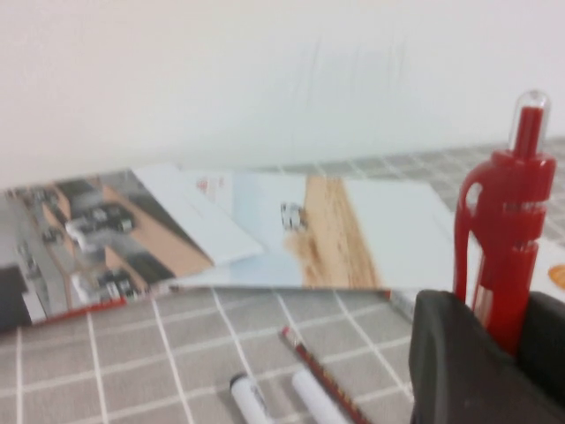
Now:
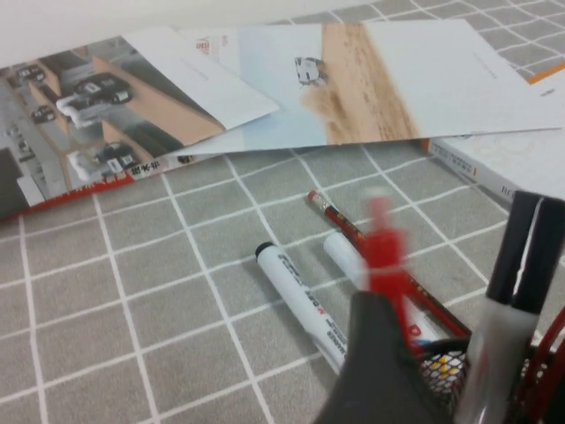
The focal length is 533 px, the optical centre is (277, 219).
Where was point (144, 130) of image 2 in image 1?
[143, 258]
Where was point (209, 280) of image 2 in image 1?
[185, 406]
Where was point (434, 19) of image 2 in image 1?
[402, 181]
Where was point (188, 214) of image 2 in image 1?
[172, 339]
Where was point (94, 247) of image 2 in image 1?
[83, 364]
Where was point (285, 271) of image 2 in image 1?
[255, 404]
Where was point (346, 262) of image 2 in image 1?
[310, 399]
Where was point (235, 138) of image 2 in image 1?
[222, 273]
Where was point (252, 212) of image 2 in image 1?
[231, 342]
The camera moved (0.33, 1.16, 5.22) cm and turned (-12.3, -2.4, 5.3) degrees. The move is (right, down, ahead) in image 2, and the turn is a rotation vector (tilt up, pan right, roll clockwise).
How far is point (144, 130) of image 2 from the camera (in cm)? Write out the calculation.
In image 1: (143, 258)
Lens distortion: small
Without the rotation = (143, 258) rotated by (12.3, 2.4, -5.3) degrees = (165, 155)
Parallax in y = 155 - 130 = 25 px
Pixels from centre = 155 - 219 = -64 px
Depth = (focal length × move down - pixels from centre × move ahead) / parallax = (533 × 1.16 - (-64) × 5.22) / 25 = (618.28 - (-334.08)) / 25 = 952.36 / 25 = 38.1 cm
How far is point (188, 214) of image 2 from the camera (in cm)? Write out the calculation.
In image 1: (172, 339)
Lens distortion: small
Without the rotation = (172, 339) rotated by (12.3, 2.4, -5.3) degrees = (203, 230)
Parallax in y = 230 - 214 = 16 px
Pixels from centre = 230 - 219 = 11 px
Depth = (focal length × move down - pixels from centre × move ahead) / parallax = (533 × 1.16 - 11 × 5.22) / 16 = (618.28 - 57.42) / 16 = 560.86 / 16 = 35.1 cm
